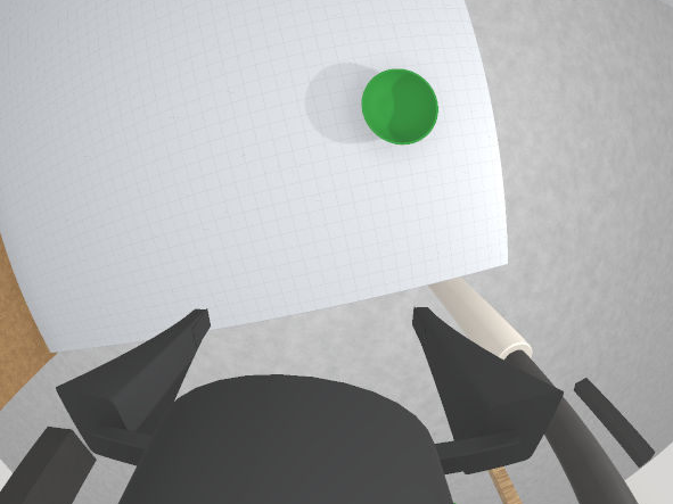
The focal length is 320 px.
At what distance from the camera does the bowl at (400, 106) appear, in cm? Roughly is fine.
41 centimetres

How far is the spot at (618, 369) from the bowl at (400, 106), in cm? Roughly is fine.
237 centimetres

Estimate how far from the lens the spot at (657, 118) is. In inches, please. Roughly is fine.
41 inches

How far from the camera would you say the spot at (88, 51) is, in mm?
344 millimetres

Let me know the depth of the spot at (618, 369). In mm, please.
1512 millimetres

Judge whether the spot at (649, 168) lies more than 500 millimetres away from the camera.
Yes

